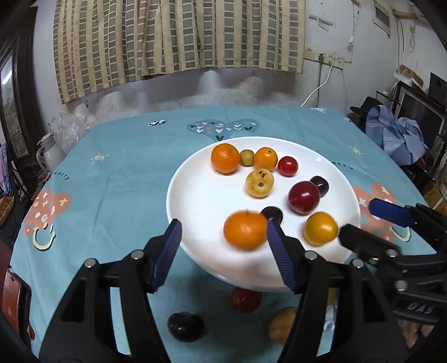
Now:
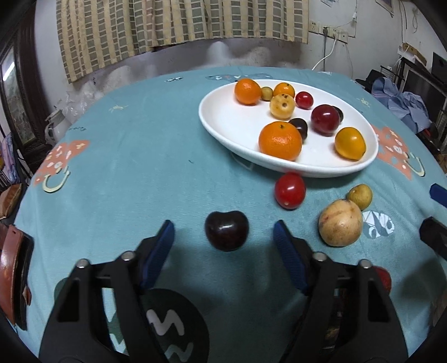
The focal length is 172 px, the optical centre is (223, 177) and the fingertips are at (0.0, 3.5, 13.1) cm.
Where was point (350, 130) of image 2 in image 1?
[322, 218]
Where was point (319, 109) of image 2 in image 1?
[298, 188]
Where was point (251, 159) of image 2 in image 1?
[208, 269]
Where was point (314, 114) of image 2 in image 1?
[292, 193]
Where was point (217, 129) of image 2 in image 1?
[183, 214]
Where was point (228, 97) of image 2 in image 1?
[205, 165]
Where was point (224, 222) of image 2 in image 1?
[181, 324]
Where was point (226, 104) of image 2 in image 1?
[201, 174]
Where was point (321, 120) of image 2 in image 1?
[298, 202]
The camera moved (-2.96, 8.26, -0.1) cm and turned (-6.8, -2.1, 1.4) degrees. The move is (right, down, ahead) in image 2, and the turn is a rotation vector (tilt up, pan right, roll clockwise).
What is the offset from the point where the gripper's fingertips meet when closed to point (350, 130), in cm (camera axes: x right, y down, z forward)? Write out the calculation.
Same point in image 1: (322, 218)
Lens distortion: too large to triangulate
Depth by eye: about 15.2 cm
Right of the camera: about 14.6 cm
Down from the camera: about -5.4 cm
From the fingertips = (right, down, depth) - fingertips = (14.6, -5.4, 15.2) - (0.0, 3.5, 13.1) = (14.6, -8.9, 2.1) cm
Between the fingers? no
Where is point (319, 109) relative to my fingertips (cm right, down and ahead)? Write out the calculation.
Same point in image 1: (298, 188)
Lens distortion: too large to triangulate
Depth by eye: about 18.8 cm
Right of the camera: about 12.6 cm
Down from the camera: about -8.9 cm
From the fingertips = (right, down, depth) - fingertips = (12.6, -8.9, 18.8) - (0.0, 3.5, 13.1) = (12.6, -12.4, 5.7) cm
Between the fingers? no
